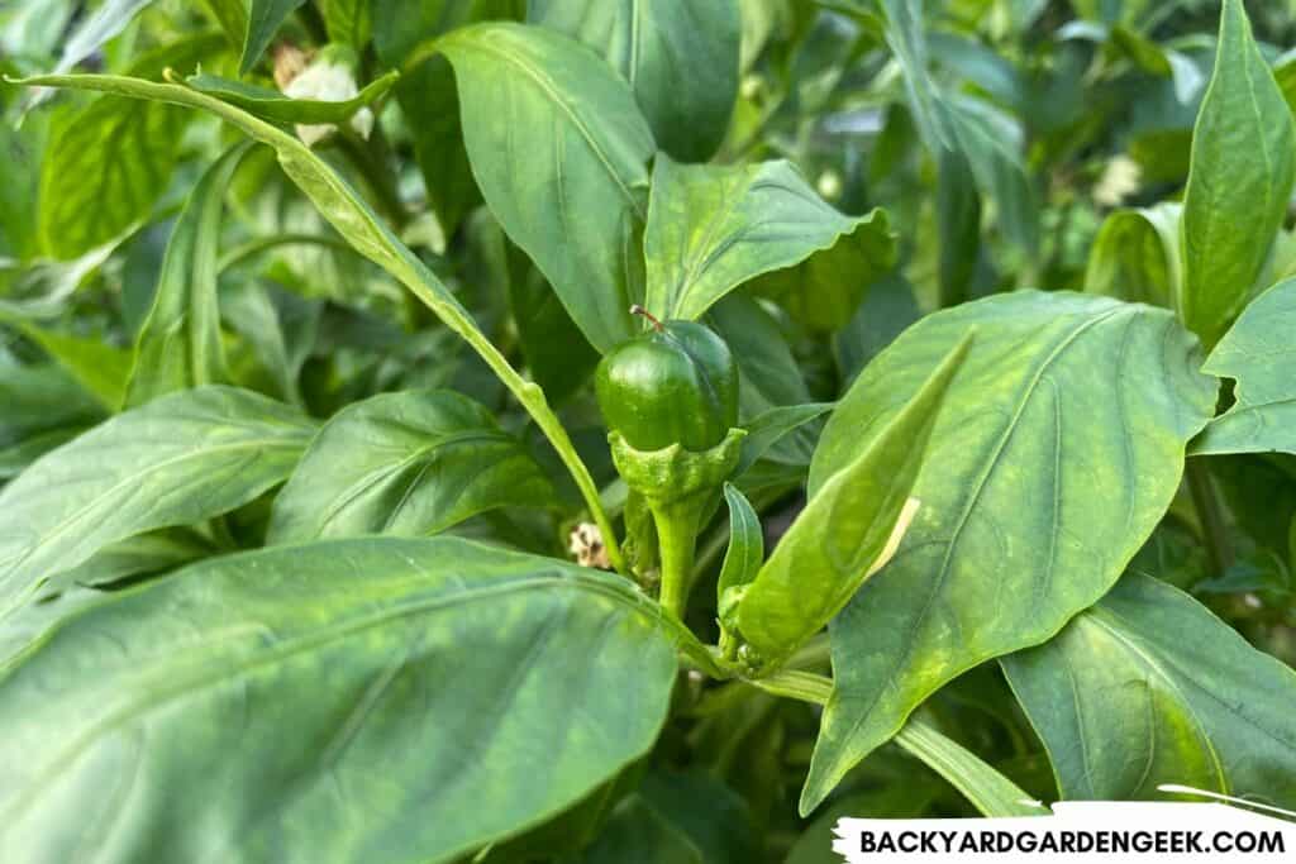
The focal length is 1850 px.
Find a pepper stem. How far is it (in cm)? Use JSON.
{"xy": [677, 549], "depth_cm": 33.6}
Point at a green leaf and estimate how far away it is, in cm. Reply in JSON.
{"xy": [373, 249], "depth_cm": 33.0}
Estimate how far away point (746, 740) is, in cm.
49.8
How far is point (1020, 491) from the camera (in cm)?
32.5
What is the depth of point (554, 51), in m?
0.395
